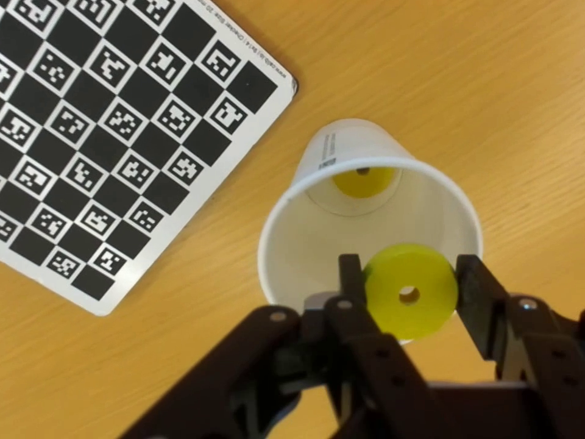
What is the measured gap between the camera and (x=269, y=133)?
26.0 centimetres

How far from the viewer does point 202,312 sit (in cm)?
32.6

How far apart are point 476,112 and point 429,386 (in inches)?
7.76

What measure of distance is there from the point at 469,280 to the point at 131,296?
0.247 metres

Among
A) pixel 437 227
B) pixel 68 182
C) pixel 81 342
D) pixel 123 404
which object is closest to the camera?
pixel 437 227

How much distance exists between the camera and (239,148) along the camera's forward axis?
0.254 metres

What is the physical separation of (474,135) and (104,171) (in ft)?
0.697

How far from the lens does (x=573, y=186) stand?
10.47 inches

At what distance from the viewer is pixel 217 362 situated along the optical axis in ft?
0.332

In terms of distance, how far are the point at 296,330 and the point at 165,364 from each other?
26.8 centimetres

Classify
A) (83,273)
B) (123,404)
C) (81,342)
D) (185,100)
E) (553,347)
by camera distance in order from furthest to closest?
(123,404) > (81,342) > (83,273) > (185,100) > (553,347)

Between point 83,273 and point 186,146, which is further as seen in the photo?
point 83,273

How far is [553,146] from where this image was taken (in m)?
0.254

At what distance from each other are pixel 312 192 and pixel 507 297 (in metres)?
0.156

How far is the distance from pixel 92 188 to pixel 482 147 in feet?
0.745

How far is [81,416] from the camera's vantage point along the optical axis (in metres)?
0.384

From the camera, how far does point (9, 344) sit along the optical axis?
0.347 meters

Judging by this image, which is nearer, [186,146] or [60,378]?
[186,146]

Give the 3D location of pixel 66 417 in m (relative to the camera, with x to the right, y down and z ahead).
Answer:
(-0.186, 0.164, 0.386)

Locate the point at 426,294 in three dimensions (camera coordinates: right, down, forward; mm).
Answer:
(49, 27, 159)

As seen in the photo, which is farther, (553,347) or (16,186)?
(16,186)

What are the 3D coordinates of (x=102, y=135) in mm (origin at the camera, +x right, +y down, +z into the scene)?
(-102, -46, 252)

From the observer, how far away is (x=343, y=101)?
0.249 m
